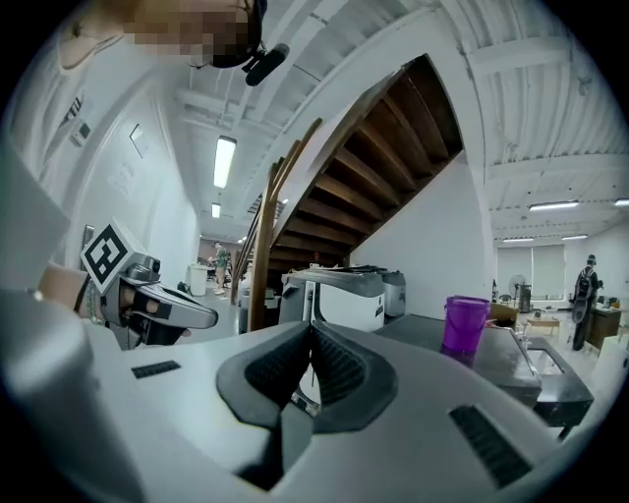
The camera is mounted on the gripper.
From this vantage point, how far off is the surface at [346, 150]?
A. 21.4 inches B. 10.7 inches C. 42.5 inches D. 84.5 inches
C

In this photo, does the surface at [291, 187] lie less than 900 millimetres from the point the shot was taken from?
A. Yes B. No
B

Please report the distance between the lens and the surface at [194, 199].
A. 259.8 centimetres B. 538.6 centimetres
A

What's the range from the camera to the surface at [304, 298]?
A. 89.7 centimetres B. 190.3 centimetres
A

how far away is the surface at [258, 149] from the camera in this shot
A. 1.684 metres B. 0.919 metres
A

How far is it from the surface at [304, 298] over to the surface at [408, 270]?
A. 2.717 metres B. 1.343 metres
B

